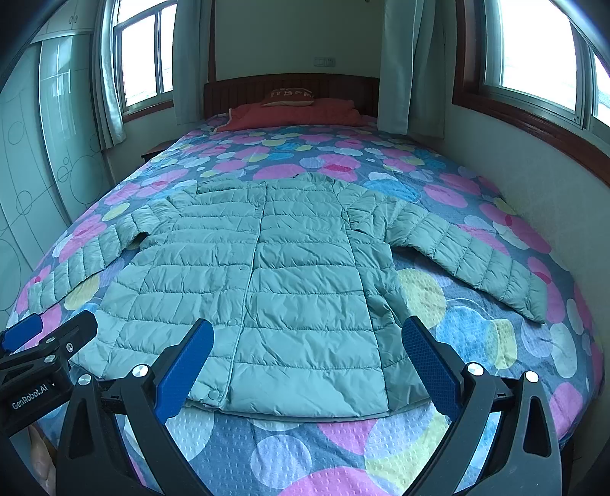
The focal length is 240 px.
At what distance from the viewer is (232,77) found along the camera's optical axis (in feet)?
4.742

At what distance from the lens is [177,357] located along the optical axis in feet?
0.242

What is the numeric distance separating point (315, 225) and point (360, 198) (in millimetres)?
142

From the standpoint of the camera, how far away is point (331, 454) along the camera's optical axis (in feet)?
0.507

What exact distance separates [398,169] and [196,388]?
2.505 feet

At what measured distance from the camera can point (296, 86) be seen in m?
1.480

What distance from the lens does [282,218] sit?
438mm

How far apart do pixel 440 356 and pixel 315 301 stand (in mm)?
217

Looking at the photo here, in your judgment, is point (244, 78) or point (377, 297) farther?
point (244, 78)

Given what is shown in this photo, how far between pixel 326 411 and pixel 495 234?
0.515m

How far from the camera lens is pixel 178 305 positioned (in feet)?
0.881

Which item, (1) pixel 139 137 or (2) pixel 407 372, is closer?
(2) pixel 407 372

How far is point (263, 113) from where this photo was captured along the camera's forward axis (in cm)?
129.6

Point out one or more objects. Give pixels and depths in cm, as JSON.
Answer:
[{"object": "red blanket", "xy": [294, 115], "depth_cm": 128.9}, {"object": "blue bedspread", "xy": [305, 454], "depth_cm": 15.4}, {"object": "dark wooden headboard", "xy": [290, 81], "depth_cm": 145.8}, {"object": "bed", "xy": [439, 183], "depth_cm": 61.9}, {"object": "pale green quilted jacket", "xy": [275, 282], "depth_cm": 30.6}]

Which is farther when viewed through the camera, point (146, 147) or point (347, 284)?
point (146, 147)

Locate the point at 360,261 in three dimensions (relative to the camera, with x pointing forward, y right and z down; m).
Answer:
(0.341, 0.076, 0.007)

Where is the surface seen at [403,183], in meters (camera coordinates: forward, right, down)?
(0.600, 0.266, -0.205)

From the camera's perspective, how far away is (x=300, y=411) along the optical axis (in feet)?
0.570
